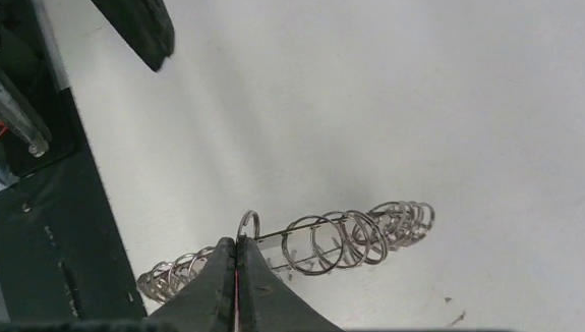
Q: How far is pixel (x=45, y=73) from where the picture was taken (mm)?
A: 400mm, roughly.
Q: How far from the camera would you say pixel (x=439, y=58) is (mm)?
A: Depth: 381mm.
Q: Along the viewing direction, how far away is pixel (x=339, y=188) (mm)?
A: It's roughly 367mm from the lens.
